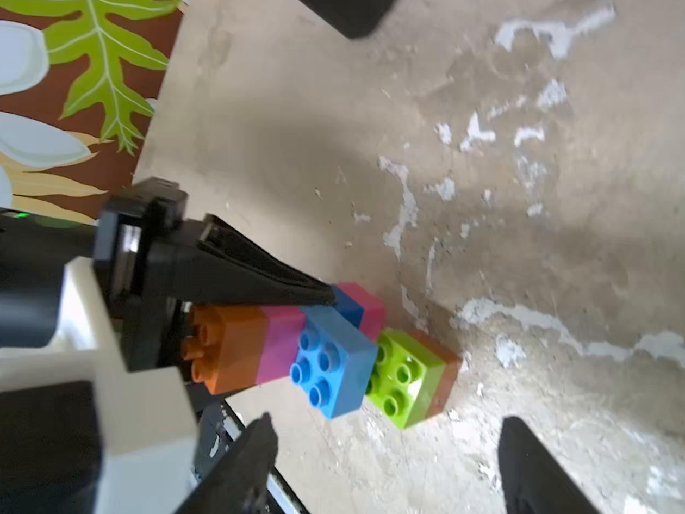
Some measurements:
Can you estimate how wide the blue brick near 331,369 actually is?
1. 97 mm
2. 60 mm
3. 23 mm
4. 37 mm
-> 4
